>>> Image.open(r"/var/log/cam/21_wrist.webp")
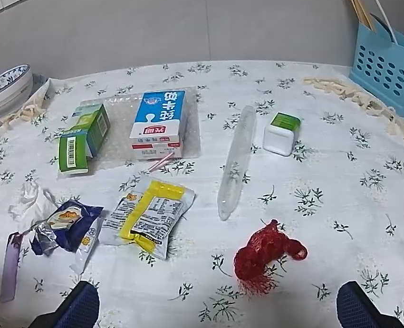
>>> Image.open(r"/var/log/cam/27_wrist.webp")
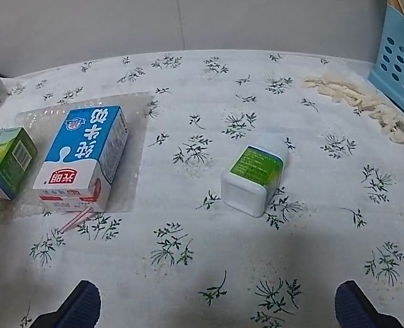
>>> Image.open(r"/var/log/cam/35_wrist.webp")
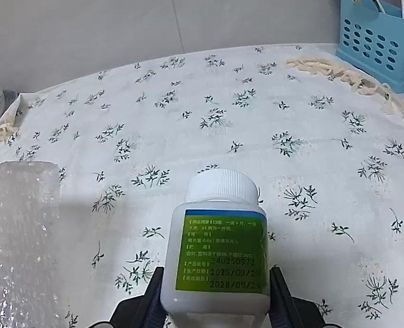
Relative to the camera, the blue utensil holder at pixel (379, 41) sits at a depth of 15.1 inches.
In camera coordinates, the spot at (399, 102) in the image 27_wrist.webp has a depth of 12.8 inches.
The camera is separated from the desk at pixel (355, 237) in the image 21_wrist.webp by 11.3 inches.
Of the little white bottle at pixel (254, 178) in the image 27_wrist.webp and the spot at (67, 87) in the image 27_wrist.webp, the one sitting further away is the spot at (67, 87) in the image 27_wrist.webp.
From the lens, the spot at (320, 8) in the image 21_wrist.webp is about 19.7 inches away.
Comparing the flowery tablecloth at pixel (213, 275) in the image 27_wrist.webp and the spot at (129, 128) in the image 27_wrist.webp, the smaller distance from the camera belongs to the flowery tablecloth at pixel (213, 275) in the image 27_wrist.webp.
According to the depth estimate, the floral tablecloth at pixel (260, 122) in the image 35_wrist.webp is 15.2 inches from the camera.
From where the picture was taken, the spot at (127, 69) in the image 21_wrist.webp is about 24.8 inches away.
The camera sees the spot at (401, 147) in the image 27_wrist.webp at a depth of 11.3 inches.
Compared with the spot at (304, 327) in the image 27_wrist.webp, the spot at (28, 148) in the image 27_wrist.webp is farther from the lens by 5.2 inches.
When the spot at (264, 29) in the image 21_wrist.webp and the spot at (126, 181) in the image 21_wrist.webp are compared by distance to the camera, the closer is the spot at (126, 181) in the image 21_wrist.webp.
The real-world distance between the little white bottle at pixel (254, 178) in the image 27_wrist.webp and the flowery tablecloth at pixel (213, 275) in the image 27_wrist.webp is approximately 3.3 inches.
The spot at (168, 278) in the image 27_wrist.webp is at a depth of 8.8 inches.
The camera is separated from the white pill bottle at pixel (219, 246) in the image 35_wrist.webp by 3.8 inches.
